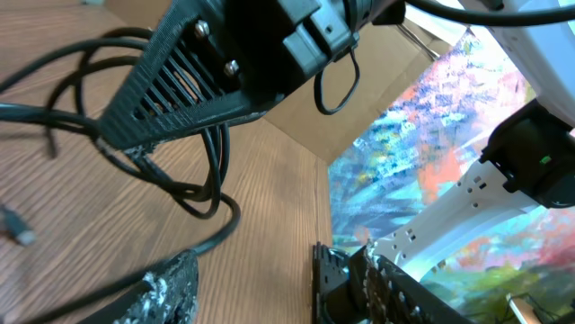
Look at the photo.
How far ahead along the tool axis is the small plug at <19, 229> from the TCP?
18 cm
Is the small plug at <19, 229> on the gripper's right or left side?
left
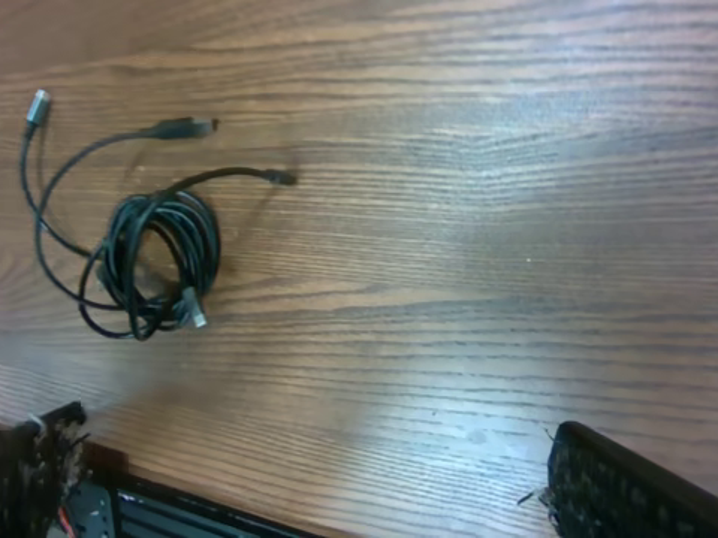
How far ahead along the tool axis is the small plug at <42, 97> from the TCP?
35 cm
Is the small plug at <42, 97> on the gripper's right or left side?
left
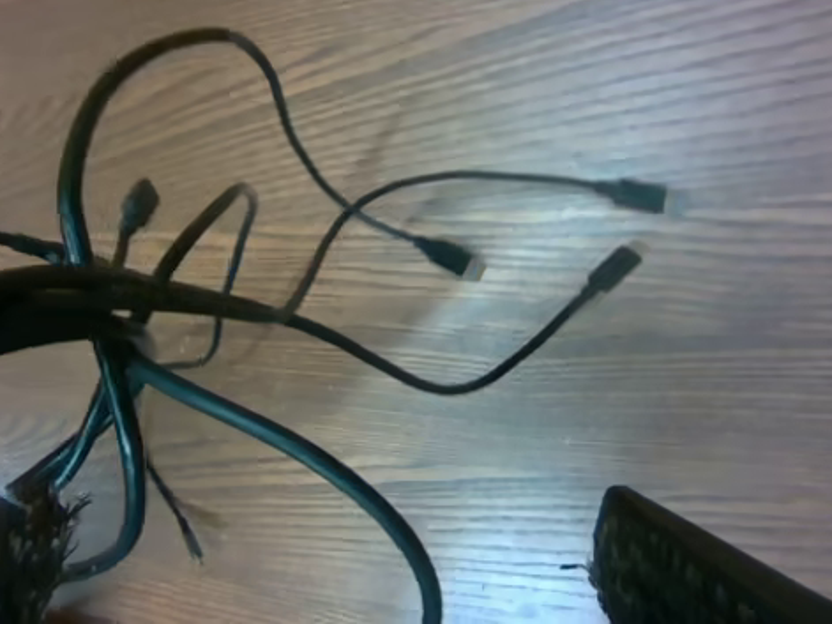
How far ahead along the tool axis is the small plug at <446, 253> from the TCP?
28 cm
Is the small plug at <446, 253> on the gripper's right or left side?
right
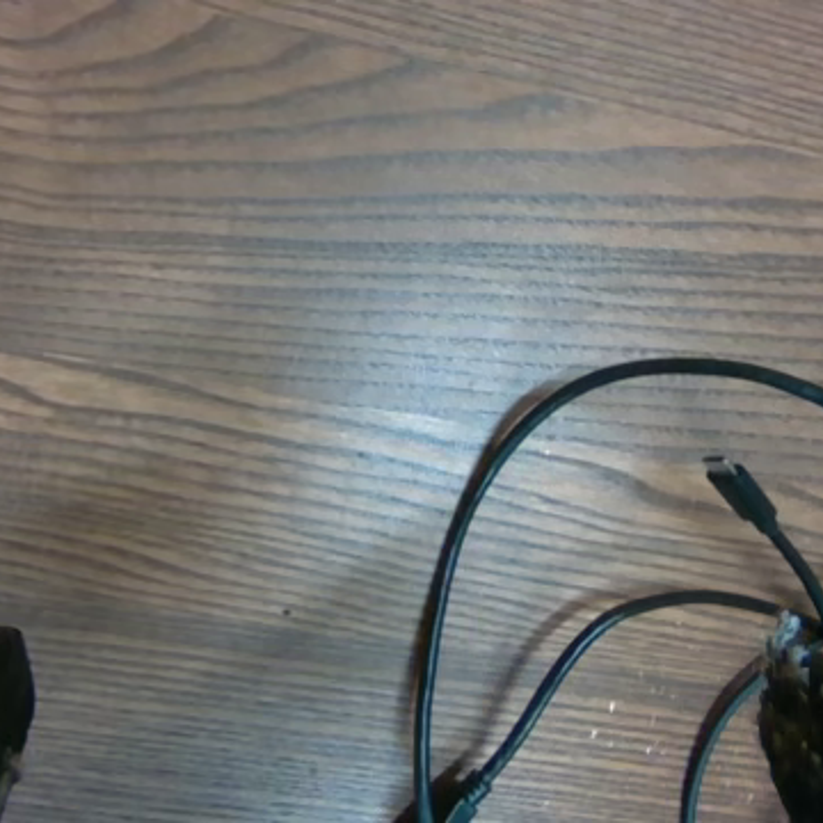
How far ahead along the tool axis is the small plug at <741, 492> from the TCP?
15 cm
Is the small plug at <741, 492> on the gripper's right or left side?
right
